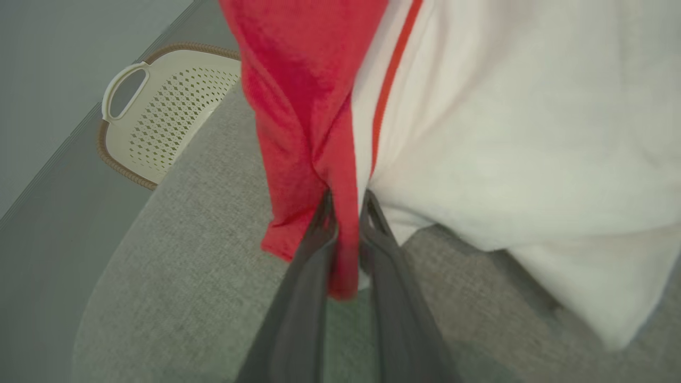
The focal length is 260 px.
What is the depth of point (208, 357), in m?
0.106
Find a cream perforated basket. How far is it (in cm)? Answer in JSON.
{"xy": [192, 71], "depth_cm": 48.5}
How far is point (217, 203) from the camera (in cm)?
13.0
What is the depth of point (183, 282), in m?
0.121
